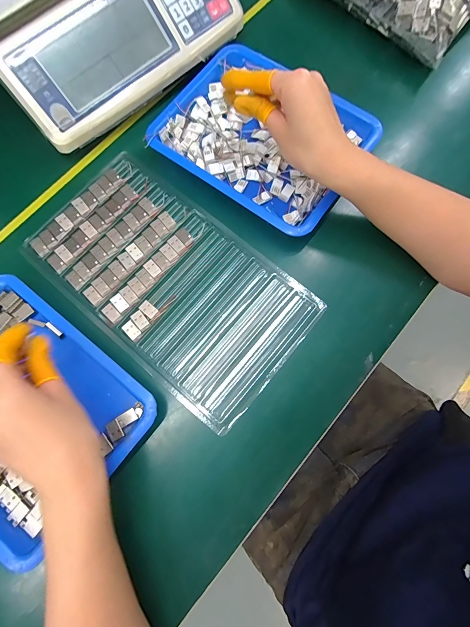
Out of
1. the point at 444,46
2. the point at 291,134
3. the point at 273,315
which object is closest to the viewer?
the point at 291,134

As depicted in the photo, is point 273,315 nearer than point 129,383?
No

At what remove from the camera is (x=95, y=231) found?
0.341 metres

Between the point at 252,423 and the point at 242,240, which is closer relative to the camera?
the point at 252,423

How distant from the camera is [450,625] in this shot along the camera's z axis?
20.1 cm

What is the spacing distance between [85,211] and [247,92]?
20.6 cm

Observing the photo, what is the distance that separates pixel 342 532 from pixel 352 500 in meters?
0.048

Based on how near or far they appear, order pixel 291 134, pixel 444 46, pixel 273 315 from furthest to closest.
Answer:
pixel 444 46 → pixel 273 315 → pixel 291 134

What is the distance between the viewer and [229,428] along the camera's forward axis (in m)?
0.299

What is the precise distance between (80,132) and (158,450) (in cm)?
34.1

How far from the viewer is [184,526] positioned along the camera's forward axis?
11.41 inches

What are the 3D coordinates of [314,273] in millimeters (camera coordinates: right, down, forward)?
(86, -43, 337)

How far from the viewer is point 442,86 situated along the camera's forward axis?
0.386 m

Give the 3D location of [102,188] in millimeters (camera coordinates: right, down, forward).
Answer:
(-149, -140, 352)

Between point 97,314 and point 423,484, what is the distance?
1.220 ft

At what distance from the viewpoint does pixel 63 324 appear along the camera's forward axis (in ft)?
0.984

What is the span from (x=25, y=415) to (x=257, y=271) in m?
0.234

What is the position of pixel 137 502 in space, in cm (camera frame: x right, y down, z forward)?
(-9.1, 17.7, 29.5)

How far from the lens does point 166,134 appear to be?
14.00 inches

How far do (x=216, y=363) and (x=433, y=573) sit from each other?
0.766 feet

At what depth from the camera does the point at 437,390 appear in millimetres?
1059

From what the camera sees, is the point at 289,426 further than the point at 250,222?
No

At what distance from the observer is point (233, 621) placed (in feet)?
3.268
